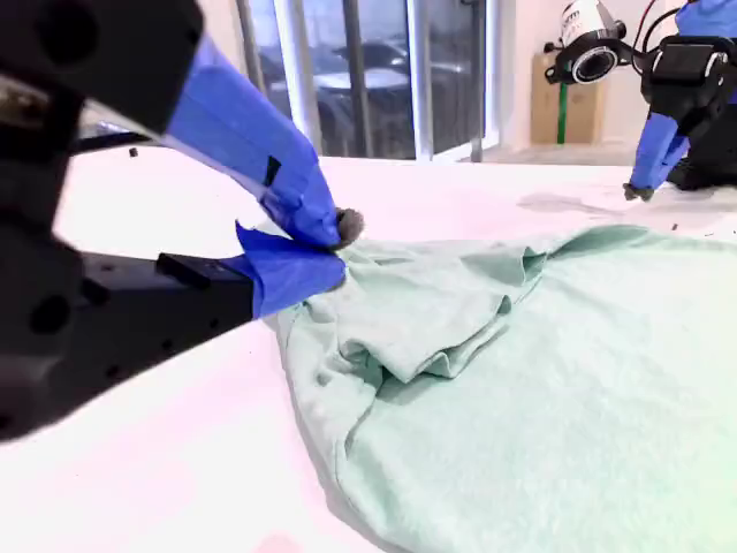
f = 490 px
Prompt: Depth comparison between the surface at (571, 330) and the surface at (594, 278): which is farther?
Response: the surface at (594, 278)

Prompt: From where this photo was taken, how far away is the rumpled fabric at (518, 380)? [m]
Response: around 0.150m

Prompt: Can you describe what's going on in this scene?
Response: A black gripper with blue-covered fingers is pinching a piece of light green cloth on a white table. Another robot arm with blue-covered fingers is visible at the upper right. Behind the table are tall glass panes and a brown cardboard box.

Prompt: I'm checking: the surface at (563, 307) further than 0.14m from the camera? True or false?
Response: true

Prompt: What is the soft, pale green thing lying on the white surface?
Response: A piece of fabric

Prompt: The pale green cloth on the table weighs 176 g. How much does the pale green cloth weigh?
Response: 176 g

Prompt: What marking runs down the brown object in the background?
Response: A green vertical stripe

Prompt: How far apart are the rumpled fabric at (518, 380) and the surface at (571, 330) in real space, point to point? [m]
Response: around 0.035m

